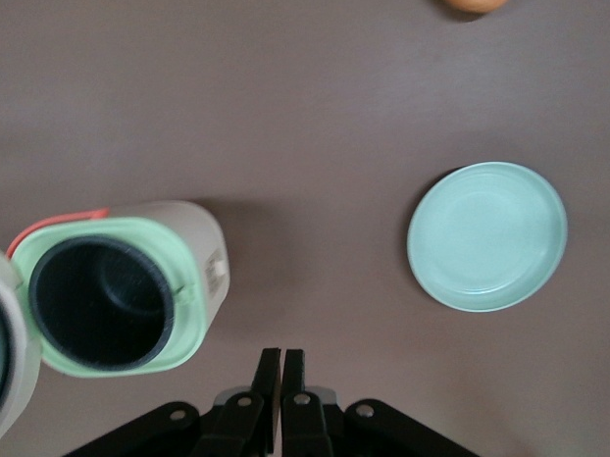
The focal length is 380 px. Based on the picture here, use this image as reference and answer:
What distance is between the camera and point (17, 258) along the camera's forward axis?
335mm

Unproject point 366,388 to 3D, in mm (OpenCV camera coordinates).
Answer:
(92, 240, 562)

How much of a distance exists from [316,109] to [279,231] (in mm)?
166

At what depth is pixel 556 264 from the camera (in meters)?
0.48

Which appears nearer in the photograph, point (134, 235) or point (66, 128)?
point (134, 235)

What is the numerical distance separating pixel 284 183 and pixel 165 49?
22.1 centimetres

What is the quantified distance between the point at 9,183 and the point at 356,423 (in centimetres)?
59.7

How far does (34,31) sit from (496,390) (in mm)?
793

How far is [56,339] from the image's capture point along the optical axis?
343mm

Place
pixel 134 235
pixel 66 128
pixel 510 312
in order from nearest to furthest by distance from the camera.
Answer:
1. pixel 134 235
2. pixel 66 128
3. pixel 510 312

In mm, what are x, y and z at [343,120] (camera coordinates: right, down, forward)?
(49, -137, 477)

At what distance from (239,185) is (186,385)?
0.32 meters

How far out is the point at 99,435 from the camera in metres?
0.60

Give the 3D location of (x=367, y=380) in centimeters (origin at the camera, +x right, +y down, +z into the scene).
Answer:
(9.3, 22.7, 55.9)

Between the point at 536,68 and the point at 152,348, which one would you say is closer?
the point at 152,348

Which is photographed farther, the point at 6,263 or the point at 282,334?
the point at 282,334

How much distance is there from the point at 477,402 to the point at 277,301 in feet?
1.11

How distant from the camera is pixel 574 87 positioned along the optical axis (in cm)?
45.6

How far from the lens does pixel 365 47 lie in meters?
0.46

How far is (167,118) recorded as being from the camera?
1.591 feet

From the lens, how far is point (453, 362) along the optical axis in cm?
54.7

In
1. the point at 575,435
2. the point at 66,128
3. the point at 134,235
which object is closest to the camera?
the point at 134,235

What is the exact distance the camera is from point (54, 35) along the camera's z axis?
46.9 centimetres
